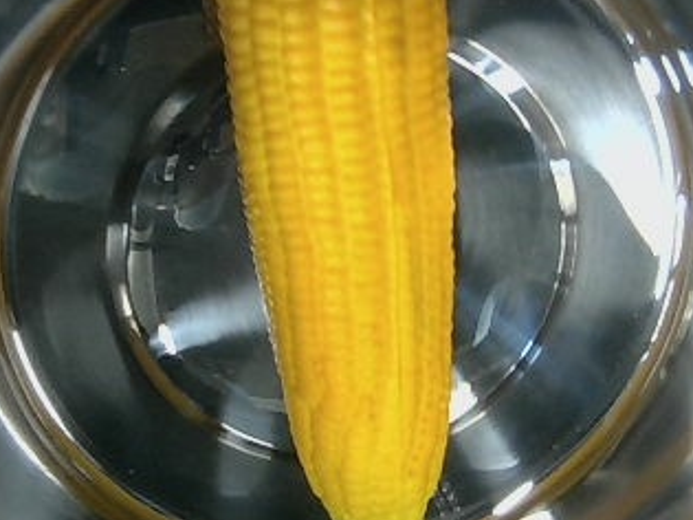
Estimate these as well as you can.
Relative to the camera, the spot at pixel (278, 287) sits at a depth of 244 mm.
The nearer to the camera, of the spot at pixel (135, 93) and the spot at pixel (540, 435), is the spot at pixel (135, 93).
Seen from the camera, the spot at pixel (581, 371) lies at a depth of 300 mm.
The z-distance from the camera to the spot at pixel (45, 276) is 260 mm.
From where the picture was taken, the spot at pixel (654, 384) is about 286 mm away.
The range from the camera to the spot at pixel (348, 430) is 253 mm.
